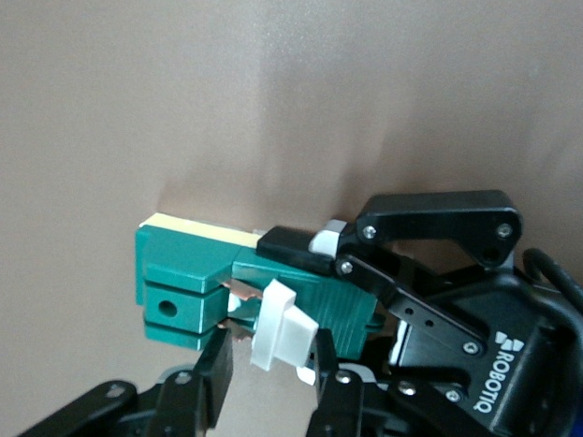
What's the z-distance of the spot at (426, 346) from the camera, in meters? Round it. 0.15 meters
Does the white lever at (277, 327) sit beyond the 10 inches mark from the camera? nope
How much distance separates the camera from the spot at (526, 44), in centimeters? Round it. 14 centimeters
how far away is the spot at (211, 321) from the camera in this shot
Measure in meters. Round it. 0.16 meters
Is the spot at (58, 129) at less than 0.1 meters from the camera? nope
